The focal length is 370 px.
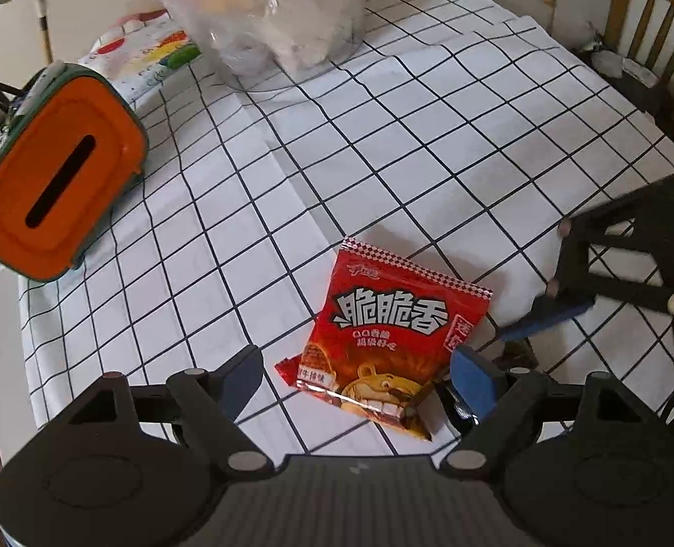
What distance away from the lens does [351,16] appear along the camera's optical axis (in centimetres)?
32.2

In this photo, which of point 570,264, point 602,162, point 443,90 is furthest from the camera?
point 443,90

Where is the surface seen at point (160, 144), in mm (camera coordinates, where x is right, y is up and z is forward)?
(-194, 138, 359)

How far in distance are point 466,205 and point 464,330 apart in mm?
101

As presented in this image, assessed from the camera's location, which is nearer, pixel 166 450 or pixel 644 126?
pixel 166 450

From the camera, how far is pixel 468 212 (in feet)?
0.829

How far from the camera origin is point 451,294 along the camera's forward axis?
0.214 m

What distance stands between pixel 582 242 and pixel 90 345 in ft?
1.220

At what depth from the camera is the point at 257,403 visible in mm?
234

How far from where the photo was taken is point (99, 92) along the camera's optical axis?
0.251 m

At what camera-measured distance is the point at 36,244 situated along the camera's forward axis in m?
0.262

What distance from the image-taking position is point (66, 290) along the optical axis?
314 mm

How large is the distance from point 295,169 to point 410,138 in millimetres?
98

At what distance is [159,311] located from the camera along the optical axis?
278 mm

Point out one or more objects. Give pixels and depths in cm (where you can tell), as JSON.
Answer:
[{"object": "small dark packet", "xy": [454, 403]}, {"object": "checked tablecloth", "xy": [361, 154], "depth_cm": 29.3}, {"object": "red snack packet", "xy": [387, 343], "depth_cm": 20.0}, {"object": "colourful pouch", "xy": [146, 49], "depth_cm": 43.5}]

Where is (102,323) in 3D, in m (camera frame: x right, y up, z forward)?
(-0.212, -0.046, 0.287)

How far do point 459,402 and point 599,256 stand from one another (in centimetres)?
15.0

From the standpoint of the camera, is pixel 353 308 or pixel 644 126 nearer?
pixel 353 308
